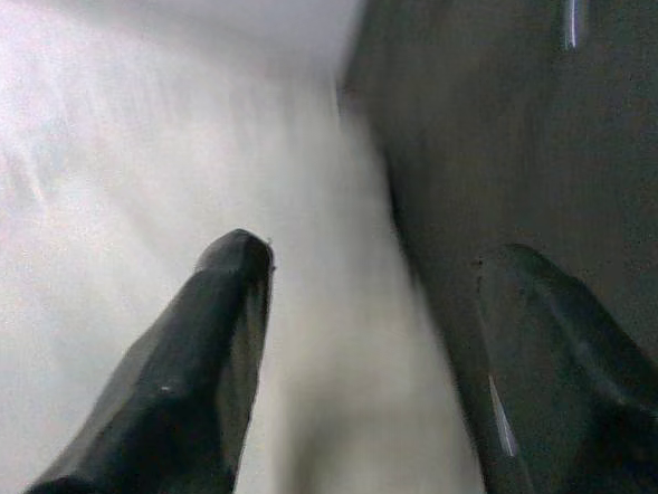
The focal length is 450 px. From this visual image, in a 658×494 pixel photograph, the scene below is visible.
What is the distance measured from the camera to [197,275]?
0.077 meters

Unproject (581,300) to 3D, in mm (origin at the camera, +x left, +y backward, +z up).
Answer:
(-40, -71, -8)

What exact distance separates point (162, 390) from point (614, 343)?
0.062 meters

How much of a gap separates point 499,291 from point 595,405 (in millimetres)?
31

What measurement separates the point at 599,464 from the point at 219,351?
0.054 meters

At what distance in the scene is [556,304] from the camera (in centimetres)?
7.2

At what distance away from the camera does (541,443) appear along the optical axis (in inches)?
2.82

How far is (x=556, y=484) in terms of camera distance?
68 mm

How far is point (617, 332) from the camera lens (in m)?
0.066

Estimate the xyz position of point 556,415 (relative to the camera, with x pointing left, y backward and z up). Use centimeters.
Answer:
(-3.4, -6.7, -2.5)

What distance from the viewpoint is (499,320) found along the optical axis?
0.088 metres

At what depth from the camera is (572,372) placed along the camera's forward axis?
0.209 feet

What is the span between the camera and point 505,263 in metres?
0.090

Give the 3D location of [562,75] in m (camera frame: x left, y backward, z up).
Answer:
(-0.132, -0.251, 0.097)

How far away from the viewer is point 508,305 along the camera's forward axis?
0.278 ft
